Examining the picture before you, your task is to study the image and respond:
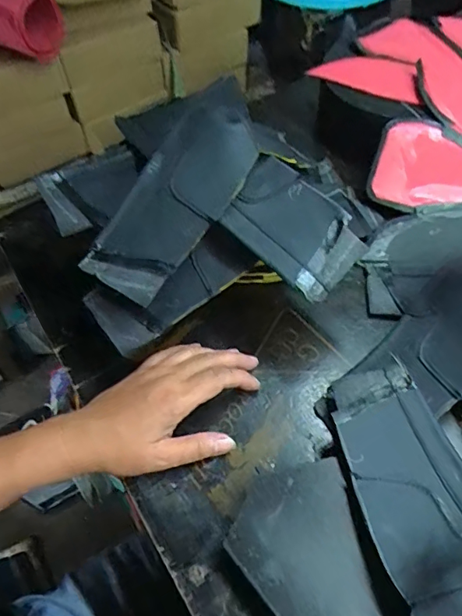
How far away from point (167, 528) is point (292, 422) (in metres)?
0.130

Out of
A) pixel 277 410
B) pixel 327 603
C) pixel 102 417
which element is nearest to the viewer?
pixel 327 603

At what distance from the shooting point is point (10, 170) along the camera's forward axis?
1.041 meters

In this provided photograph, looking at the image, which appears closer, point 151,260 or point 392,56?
point 151,260

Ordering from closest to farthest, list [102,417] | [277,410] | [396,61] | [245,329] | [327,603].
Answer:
[327,603] → [102,417] → [277,410] → [245,329] → [396,61]

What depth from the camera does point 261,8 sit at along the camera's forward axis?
109.5 centimetres

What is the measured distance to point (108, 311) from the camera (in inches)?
16.52

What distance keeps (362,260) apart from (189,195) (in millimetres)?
196

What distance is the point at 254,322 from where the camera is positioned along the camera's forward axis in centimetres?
48.5

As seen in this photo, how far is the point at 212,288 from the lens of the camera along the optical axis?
0.413 m

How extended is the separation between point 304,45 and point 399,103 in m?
0.608

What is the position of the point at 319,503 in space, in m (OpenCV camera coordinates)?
(0.064, 0.140, 0.344)

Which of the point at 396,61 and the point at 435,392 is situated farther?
the point at 396,61

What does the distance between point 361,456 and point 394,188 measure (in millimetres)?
305

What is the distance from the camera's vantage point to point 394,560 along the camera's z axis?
29.9 centimetres

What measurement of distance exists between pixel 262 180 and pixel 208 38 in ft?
2.530

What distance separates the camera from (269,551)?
0.325 m

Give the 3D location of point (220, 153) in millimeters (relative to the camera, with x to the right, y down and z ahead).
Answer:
(-10, -128, 414)

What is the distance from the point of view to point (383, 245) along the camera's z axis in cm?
50.8

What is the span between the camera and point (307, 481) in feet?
1.154

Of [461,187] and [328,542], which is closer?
[328,542]

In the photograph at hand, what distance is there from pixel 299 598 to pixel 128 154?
0.413 m

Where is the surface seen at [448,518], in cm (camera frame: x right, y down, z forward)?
(14.4, 13.9, 32.0)
